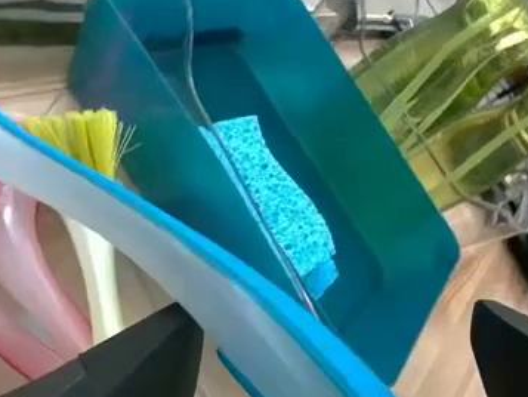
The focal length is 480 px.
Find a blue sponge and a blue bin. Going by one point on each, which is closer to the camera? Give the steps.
Blue sponge: pixel (292, 217), depth: about 29.3 cm
Blue bin: pixel (268, 73), depth: about 39.4 cm
Comparison: 29.3 < 39.4
Closer to the camera: blue sponge
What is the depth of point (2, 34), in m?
0.239
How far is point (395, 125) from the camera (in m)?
0.391
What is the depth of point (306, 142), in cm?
40.2
